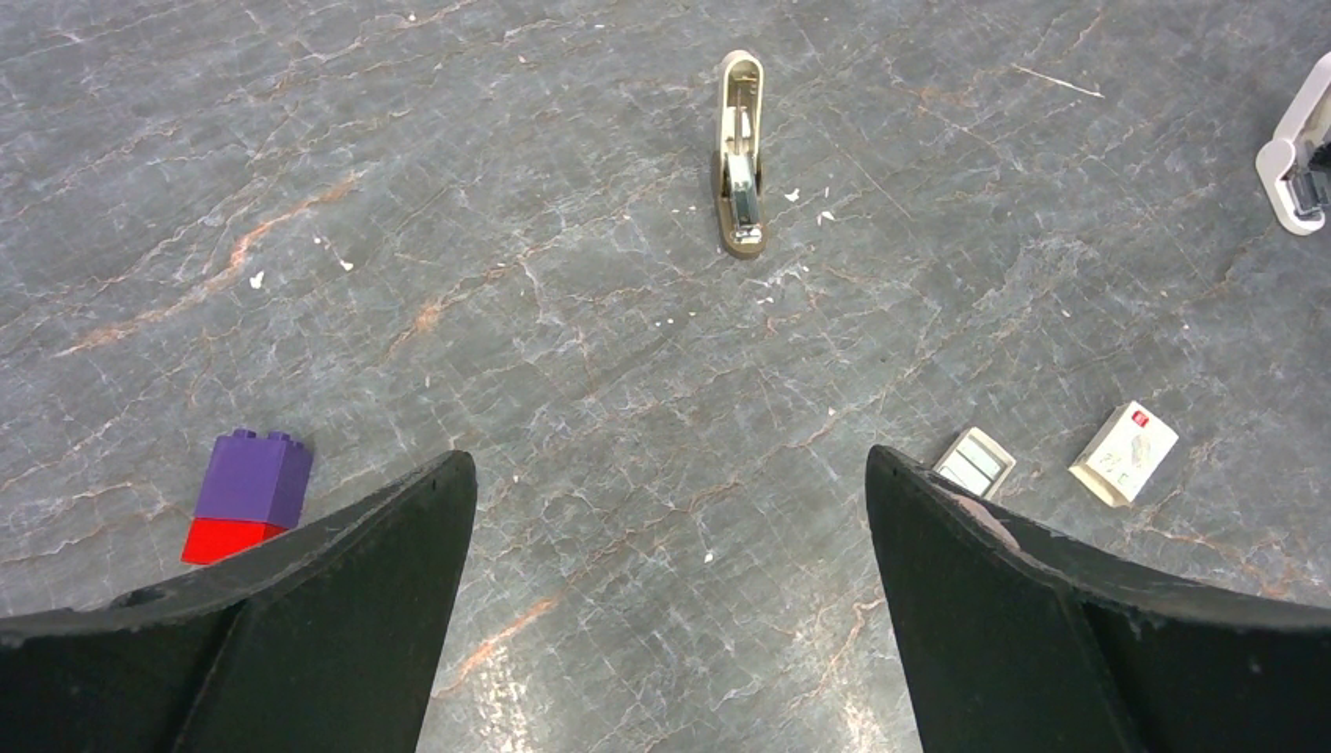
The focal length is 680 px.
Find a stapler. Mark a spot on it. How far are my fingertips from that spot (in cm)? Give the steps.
Where the fingertips would meet: at (667, 463), depth ≈ 14.9 cm
Stapler: at (736, 165), depth ≈ 39.8 cm
Forward = object depth - fingertip depth = 39.8 - 14.9 = 24.9 cm
Right of the fingertips ≈ 3.8 cm
Down from the fingertips ≈ -14.4 cm
Distance = sqrt(forward^2 + right^2 + down^2) = sqrt(24.9^2 + 3.8^2 + (-14.4)^2) = 29.0 cm
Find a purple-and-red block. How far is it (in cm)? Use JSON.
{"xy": [256, 479], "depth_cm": 30.5}
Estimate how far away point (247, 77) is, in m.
0.415
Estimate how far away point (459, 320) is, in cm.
37.4
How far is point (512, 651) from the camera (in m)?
0.321
